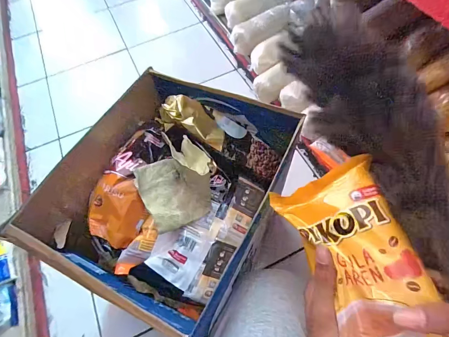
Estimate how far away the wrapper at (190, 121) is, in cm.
41.8
